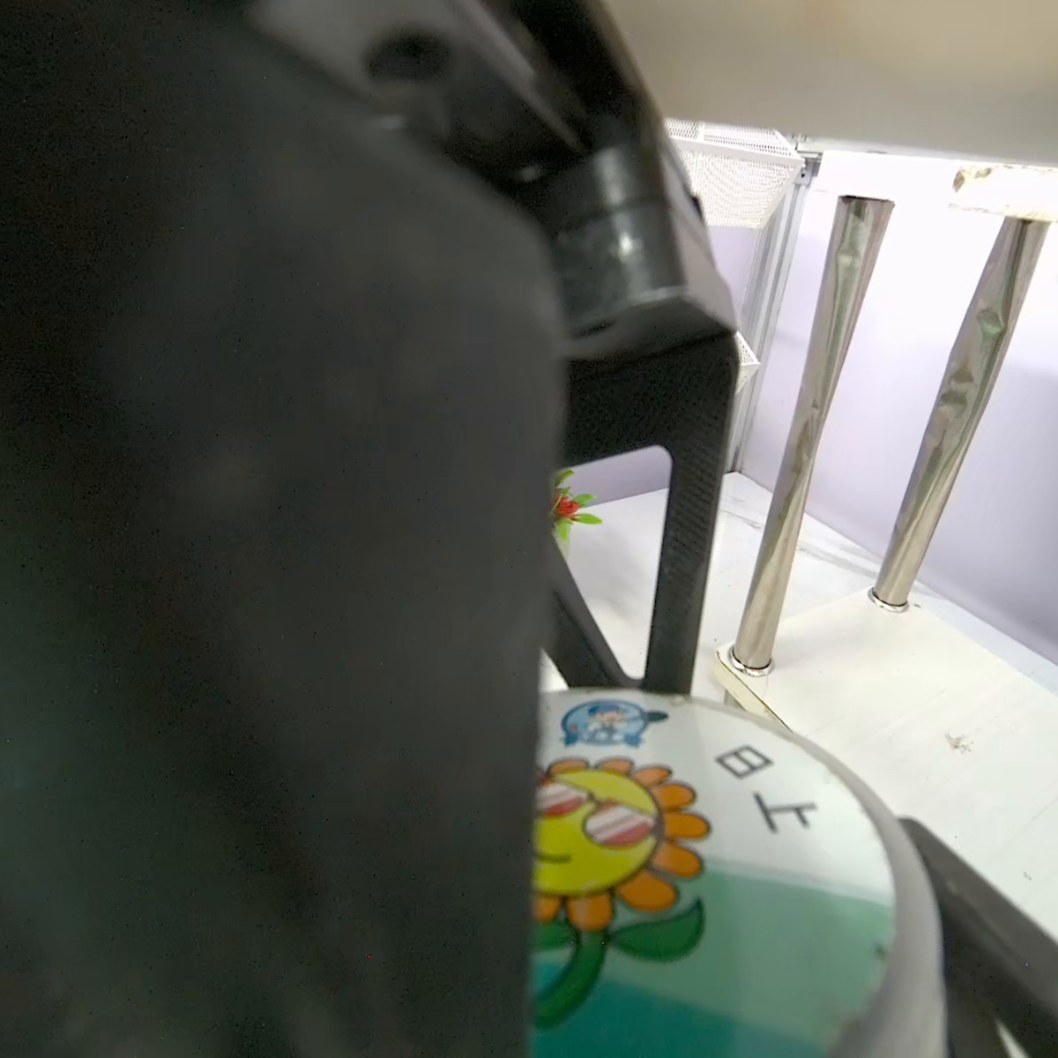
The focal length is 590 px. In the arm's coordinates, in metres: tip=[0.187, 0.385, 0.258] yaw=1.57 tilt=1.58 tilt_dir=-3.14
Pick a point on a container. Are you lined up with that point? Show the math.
Container: pixel (704, 869)
Spot straight below the gripper: (601, 854)
Gap right in the picture ≈ 0.011 m
Gap up in the picture ≈ -0.016 m
Picture right, in the arm's axes = (cos(yaw), sin(yaw)) = (cos(1.57), sin(1.57)) = (0.001, 1.000)
Picture up, in the arm's axes = (-sin(yaw), cos(yaw)) = (-1.000, 0.001)
Move = gap right × picture right + gap up × picture up = 0.011 × (0.001, 1.000) + (-0.016) × (-1.000, 0.001) = (0.016, 0.011) m
Goal = tip + move = (0.187, 0.385) + (0.016, 0.011) = (0.203, 0.396) m
Length of the move = √(0.016² + 0.011²) = 0.019 m
Lined up (within 0.02 m)? 0.019 < 0.02, so yes
